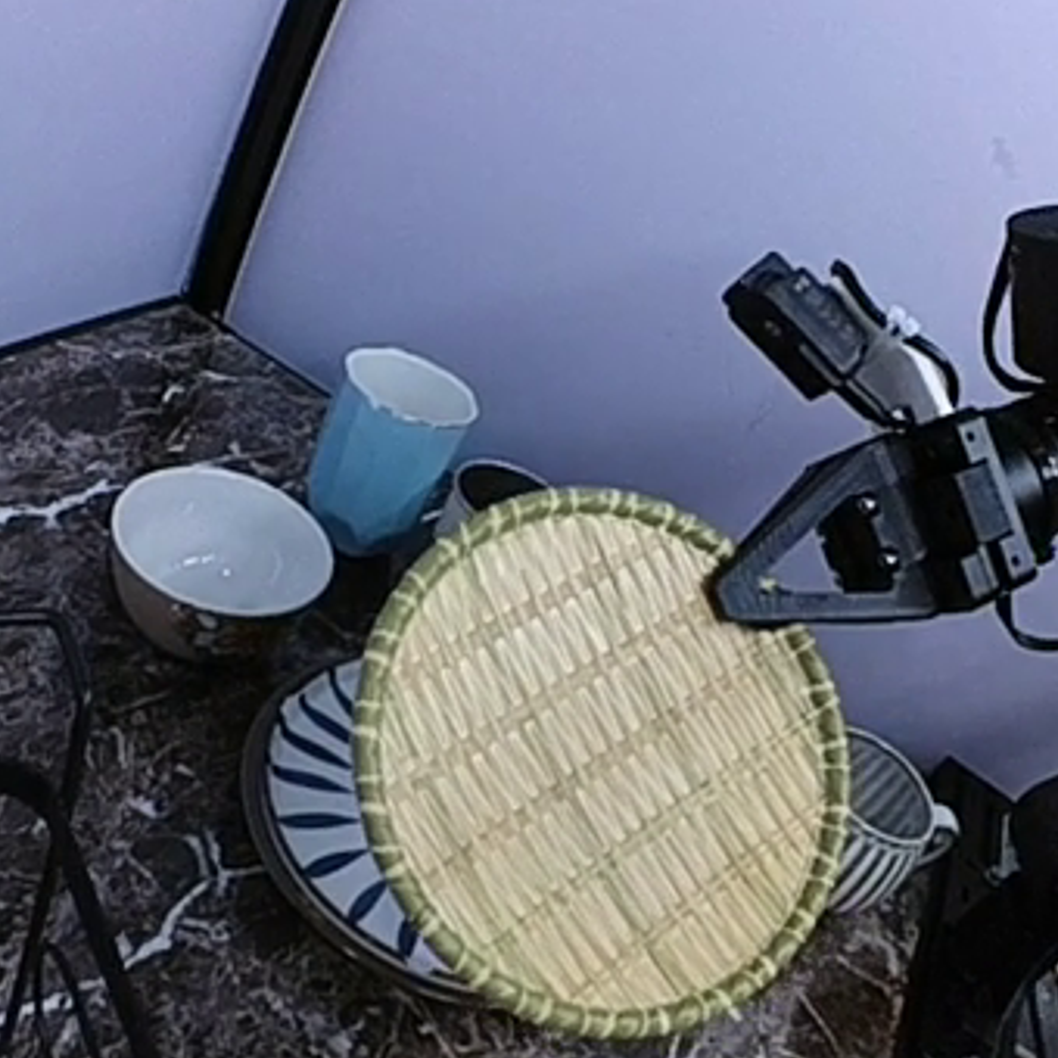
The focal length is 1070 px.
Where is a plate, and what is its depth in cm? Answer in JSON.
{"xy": [300, 798], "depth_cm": 47.1}
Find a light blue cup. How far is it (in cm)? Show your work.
Pixel: (396, 424)
Endpoints: (323, 426), (437, 483)
Size in pixels = √((437 − 323)² + (483 − 426)²) = 127 px
Actual size ≈ 7.4 cm
Depth = focal length × actual size / size in pixels = 1070 × 7.4 / 127 = 62.3 cm
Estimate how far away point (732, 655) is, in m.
0.368
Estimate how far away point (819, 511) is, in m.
0.359
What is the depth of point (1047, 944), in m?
0.534
